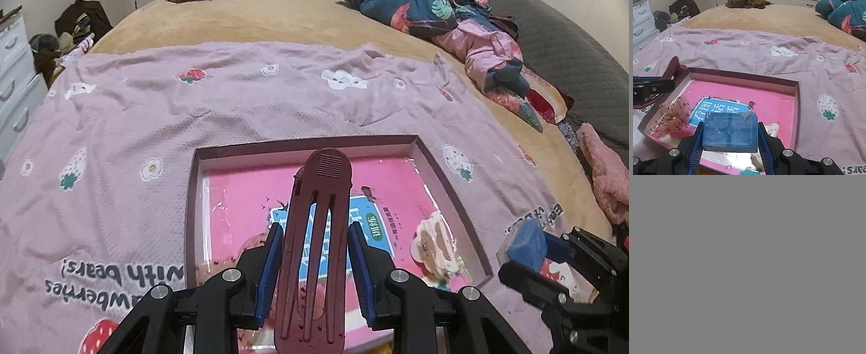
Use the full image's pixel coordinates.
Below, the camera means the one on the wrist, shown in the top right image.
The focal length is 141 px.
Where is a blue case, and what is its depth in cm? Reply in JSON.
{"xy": [730, 132], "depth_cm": 10.3}
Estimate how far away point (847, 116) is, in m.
0.225
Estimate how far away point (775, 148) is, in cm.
8.2
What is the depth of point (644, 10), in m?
1.159
